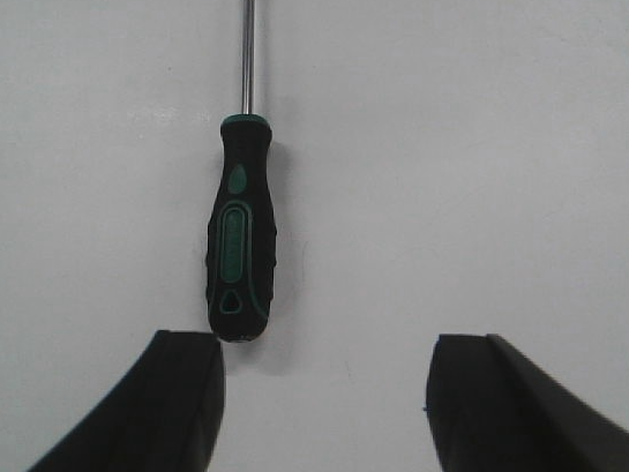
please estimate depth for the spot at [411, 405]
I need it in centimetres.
25 cm.

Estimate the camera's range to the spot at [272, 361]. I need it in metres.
0.26 m.

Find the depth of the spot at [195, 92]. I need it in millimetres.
313 mm.

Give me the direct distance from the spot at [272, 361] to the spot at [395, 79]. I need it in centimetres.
16 cm.

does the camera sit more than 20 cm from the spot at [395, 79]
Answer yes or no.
Yes.

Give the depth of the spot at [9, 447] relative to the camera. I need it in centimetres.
27 cm.

